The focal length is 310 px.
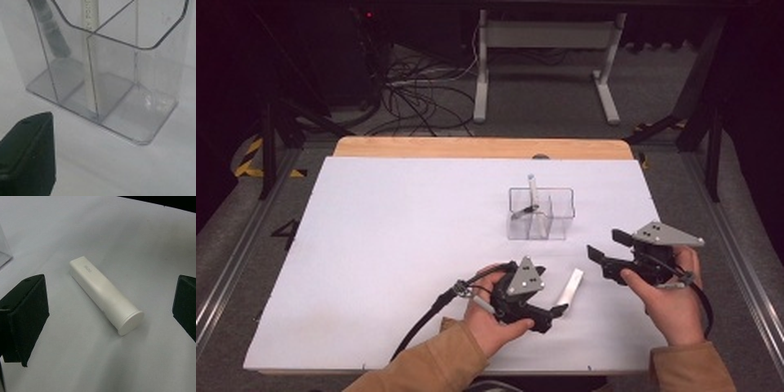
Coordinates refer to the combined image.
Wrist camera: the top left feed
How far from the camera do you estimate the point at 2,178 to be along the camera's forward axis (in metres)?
0.065

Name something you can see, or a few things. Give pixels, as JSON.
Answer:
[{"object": "far-side clear holder", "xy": [124, 35]}]

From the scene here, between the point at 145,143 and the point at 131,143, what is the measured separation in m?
0.011

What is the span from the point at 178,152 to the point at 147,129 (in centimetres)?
3.1

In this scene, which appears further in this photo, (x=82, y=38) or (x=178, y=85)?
(x=178, y=85)

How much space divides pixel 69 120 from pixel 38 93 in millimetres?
40

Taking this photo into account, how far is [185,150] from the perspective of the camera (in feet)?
0.720

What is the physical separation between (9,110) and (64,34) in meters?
0.099

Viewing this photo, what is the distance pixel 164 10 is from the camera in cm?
21.2

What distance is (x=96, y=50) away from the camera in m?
0.187

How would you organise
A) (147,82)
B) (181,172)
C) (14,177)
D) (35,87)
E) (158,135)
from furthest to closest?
(35,87) > (158,135) > (181,172) > (147,82) > (14,177)

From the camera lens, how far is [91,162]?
0.713ft

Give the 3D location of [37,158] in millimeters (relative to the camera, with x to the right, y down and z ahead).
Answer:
(-16, 16, 79)

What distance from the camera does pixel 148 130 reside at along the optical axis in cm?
21.2

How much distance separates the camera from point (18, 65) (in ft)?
0.843

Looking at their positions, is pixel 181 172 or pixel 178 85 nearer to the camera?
pixel 181 172

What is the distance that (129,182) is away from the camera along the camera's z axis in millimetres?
204

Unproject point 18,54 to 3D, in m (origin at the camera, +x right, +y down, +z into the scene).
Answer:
(-0.062, -0.034, 0.246)
